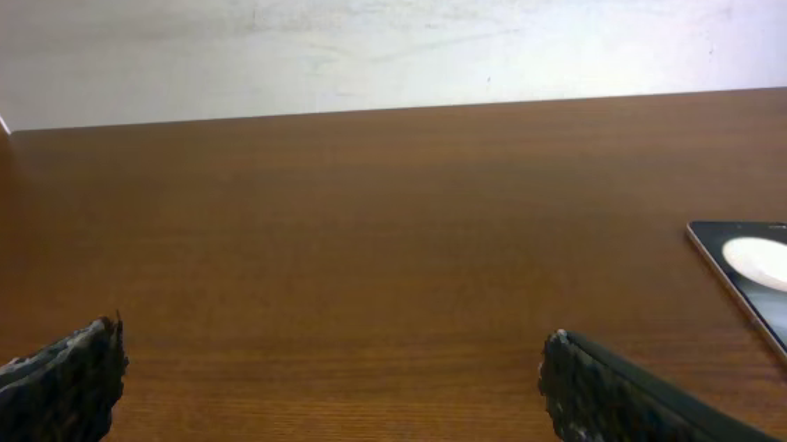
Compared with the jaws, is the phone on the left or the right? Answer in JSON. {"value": "right"}
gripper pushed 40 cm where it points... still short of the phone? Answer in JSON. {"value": false}
